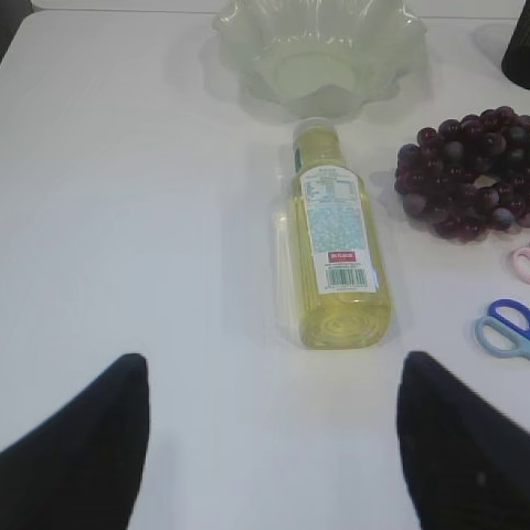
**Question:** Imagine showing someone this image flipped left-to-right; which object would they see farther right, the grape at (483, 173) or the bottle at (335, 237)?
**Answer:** the bottle

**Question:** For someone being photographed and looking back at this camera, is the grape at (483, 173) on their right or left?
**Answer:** left

